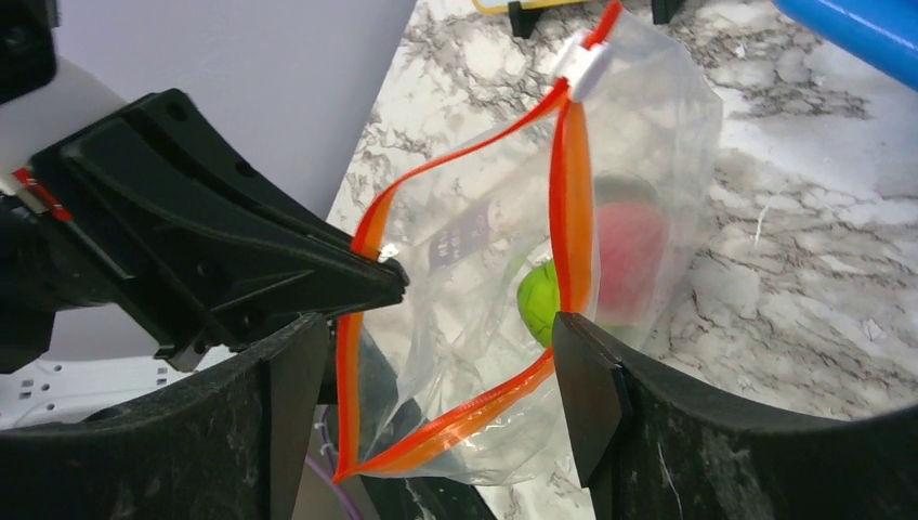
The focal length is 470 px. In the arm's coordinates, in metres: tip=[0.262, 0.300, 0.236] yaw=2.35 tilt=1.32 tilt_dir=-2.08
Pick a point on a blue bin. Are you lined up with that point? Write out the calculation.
Blue bin: at (868, 26)
Spot straight below the gripper: (704, 366)
Offset right in the image ≈ 0.118 m
Offset up in the image ≈ 0.095 m
Image right, in the arm's axes = (cos(yaw), sin(yaw)) = (cos(2.35), sin(2.35)) = (-0.703, 0.711)
Image up, in the arm's axes = (-sin(yaw), cos(yaw)) = (-0.711, -0.703)
Move = offset right * image right + offset up * image up = 0.118 * (-0.703, 0.711) + 0.095 * (-0.711, -0.703) = (-0.150, 0.017) m
New position = tip + move = (0.262, 0.300) + (-0.150, 0.017) = (0.112, 0.317) m
Length of the move = sqrt((-0.150)^2 + 0.017^2) = 0.151 m
Lined up (within 0.02 m)? 0.151 >= 0.02, so no
